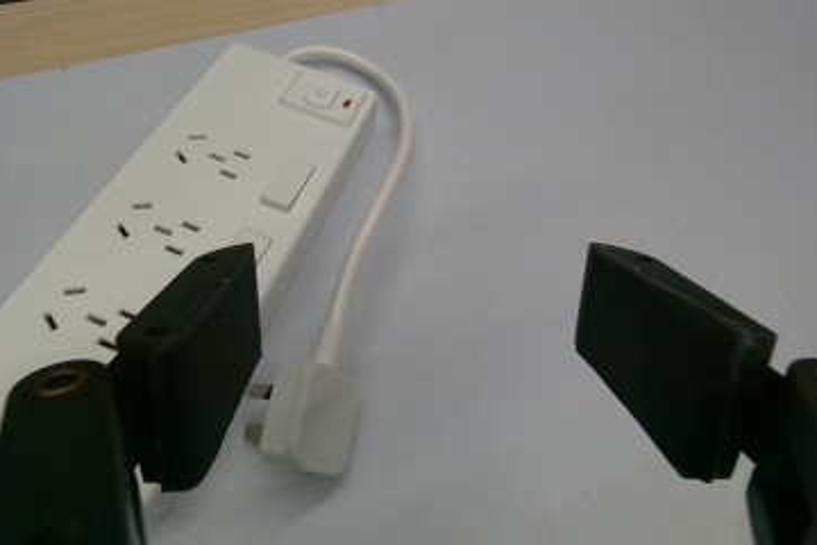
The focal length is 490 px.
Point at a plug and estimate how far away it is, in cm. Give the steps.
Pixel: (302, 437)
Edge pixels: (297, 467), (304, 363)
Span in the image = sqrt((304 - 297)**2 + (467 - 363)**2) = 104 px
Actual span ~ 3.4 cm
Depth = focal length * actual span / span in the image = 490 * 3.4 / 104 = 16.0 cm
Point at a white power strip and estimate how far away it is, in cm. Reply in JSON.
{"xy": [232, 178], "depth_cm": 21.9}
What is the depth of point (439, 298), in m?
0.23
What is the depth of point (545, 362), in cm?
22.1
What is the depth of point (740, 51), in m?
0.36
